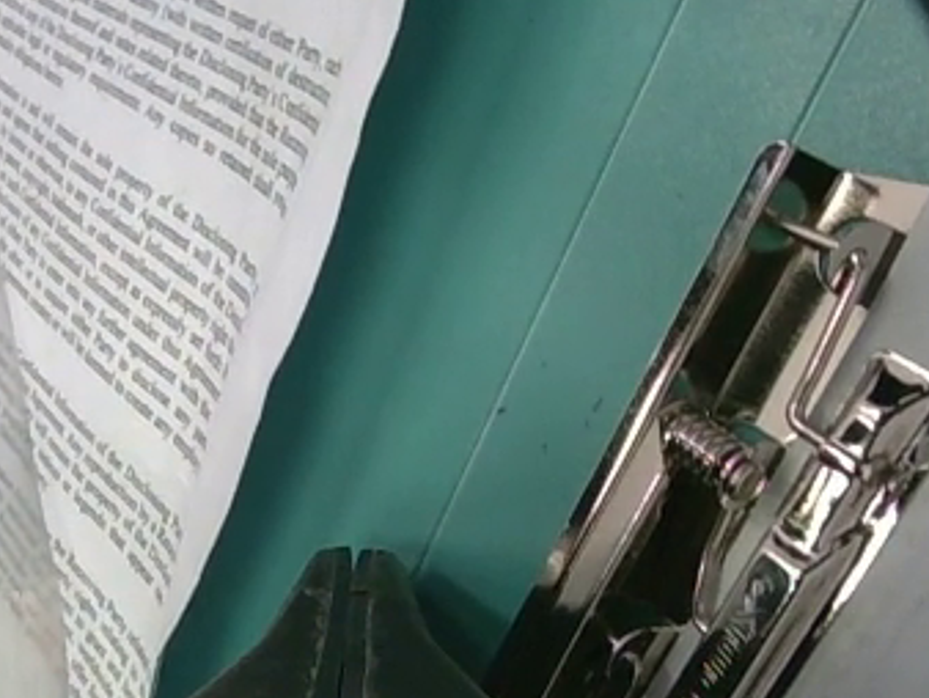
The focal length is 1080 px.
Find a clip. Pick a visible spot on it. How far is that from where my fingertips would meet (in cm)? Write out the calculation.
Where the fingertips would meet: at (356, 574), depth ≈ 14.9 cm
Clip: at (737, 509), depth ≈ 11.4 cm
Forward = object depth - fingertip depth = 11.4 - 14.9 = -3.5 cm
Right of the fingertips ≈ 4.2 cm
Down from the fingertips ≈ -1.1 cm
Distance = √(forward² + right² + down²) = √((-3.5)² + 4.2² + (-1.1)²) = 5.6 cm
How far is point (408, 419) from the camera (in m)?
0.151
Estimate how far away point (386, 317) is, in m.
0.155
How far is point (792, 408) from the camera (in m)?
0.110
